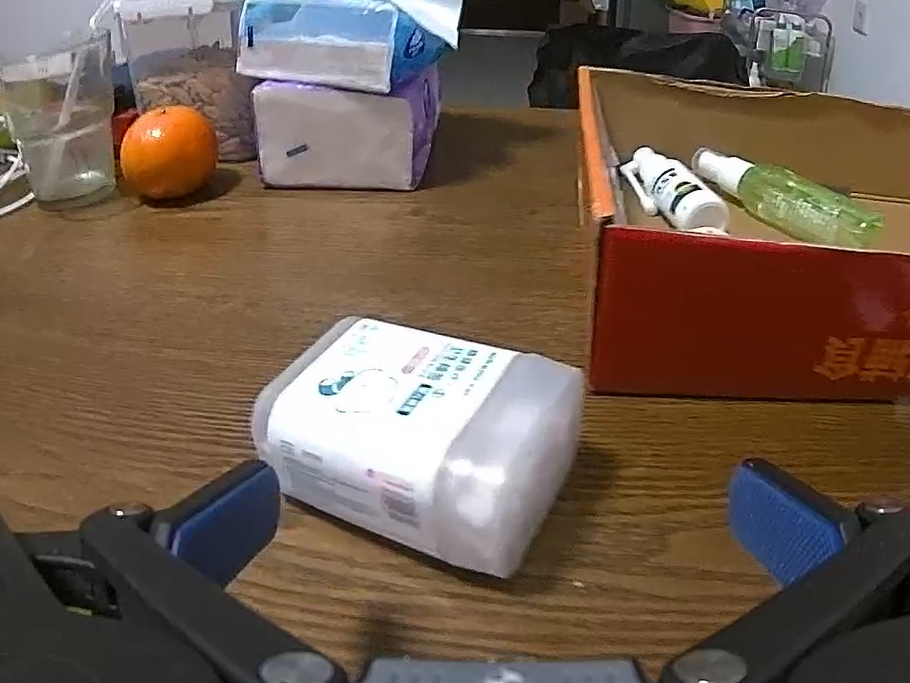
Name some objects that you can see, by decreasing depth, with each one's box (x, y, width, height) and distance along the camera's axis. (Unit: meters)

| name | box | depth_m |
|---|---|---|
| purple tissue pack | [253, 66, 188, 124] | 0.404 |
| orange fruit | [120, 105, 99, 96] | 0.388 |
| white bottle | [621, 148, 109, 86] | 0.384 |
| green bottle | [691, 149, 193, 100] | 0.365 |
| white plastic container | [252, 318, 333, 260] | 0.177 |

